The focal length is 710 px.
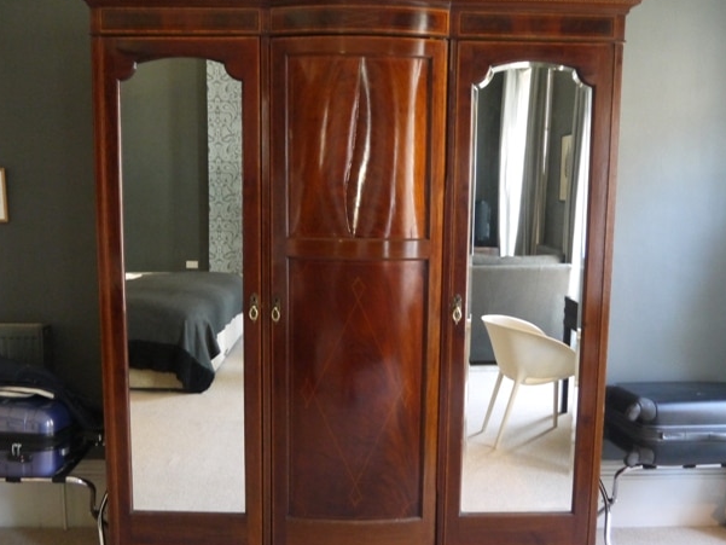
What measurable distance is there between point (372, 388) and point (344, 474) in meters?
0.30

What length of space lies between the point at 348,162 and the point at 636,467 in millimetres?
1546

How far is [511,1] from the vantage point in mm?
2223

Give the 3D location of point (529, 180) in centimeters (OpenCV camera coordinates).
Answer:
(54, -30, 235)

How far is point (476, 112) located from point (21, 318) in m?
1.93

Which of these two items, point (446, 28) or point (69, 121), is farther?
point (69, 121)

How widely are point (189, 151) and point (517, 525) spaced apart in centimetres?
166

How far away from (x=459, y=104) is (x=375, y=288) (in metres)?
0.63

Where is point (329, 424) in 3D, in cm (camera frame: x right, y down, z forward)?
(-11, 49, 228)

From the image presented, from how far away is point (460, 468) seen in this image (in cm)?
238

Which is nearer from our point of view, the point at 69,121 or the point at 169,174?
the point at 169,174

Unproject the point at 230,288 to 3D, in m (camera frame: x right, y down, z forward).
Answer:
(-0.43, 0.05, 2.29)

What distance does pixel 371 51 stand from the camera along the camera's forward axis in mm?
2149

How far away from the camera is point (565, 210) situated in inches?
94.4

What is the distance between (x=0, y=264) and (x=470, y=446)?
1.94 metres

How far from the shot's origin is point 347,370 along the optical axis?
226 centimetres

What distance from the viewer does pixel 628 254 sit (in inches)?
114

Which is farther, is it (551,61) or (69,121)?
(69,121)

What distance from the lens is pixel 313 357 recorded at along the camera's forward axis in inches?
89.2

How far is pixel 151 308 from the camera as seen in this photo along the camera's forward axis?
2318 millimetres

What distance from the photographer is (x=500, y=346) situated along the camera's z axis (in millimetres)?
2376
